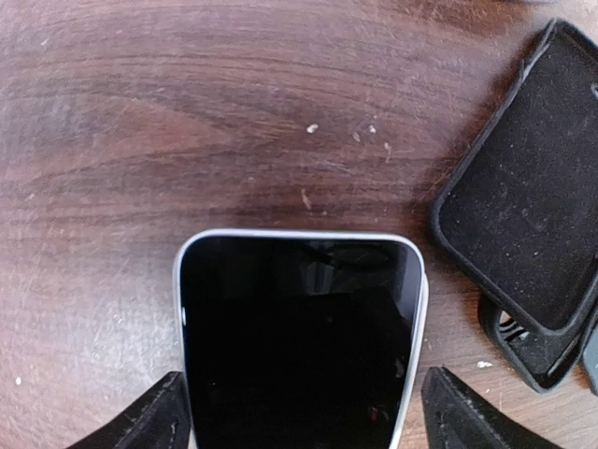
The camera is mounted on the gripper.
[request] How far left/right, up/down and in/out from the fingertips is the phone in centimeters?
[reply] 0.2 left / 2.4 up / 0.8 forward
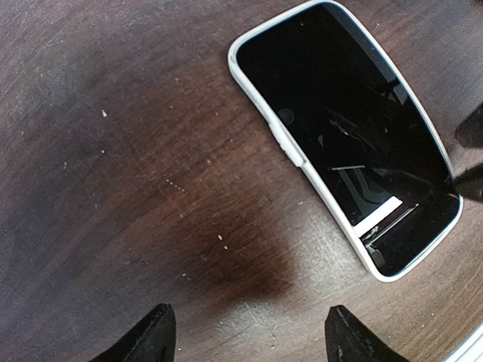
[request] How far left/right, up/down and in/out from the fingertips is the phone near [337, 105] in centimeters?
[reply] 4.1 right / 7.7 up / 5.7 forward
